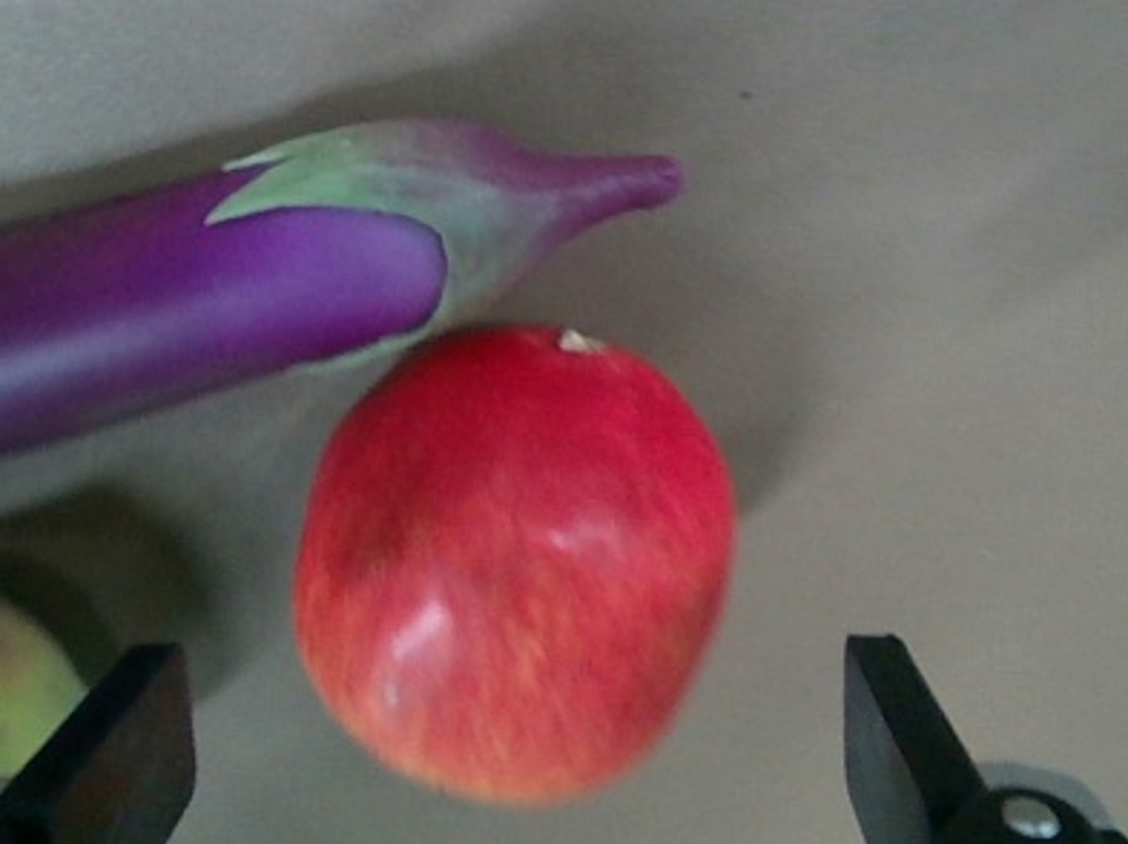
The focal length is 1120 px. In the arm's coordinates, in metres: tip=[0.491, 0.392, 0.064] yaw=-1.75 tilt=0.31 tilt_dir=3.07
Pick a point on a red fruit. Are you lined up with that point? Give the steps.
Red fruit: pixel (518, 523)
Spot straight below the gripper: (519, 654)
Gap right in the image ~ 0.000 m
Gap up in the image ~ 0.016 m
Image right, in the arm's axes = (cos(yaw), sin(yaw)) = (cos(-1.75), sin(-1.75)) = (-0.178, -0.984)
Image up, in the arm's axes = (-sin(yaw), cos(yaw)) = (0.984, -0.178)
Move = gap right * image right + gap up * image up = 0.000 * (-0.178, -0.984) + 0.016 * (0.984, -0.178) = (0.016, -0.003) m
Goal = tip + move = (0.491, 0.392) + (0.016, -0.003) = (0.507, 0.389) m
Distance to move = sqrt(0.016**2 + (-0.003)**2) = 0.016 m
Lined up (within 0.02 m)? 0.016 < 0.02, so yes
